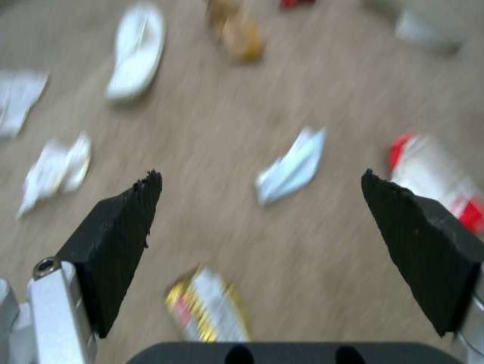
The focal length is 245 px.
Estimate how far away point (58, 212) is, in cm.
38.6
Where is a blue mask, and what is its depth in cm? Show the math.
Position in the image: (291, 167)
Opposite edges: (258, 203), (324, 135)
Size in pixels = √((324 - 258)² + (203 - 135)²) = 95 px
Real size ≈ 17.6 cm
Distance = focal length × real size / size in pixels = 245 × 17.6 / 95 = 45.4 cm
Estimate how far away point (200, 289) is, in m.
0.33
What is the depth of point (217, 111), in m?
0.50
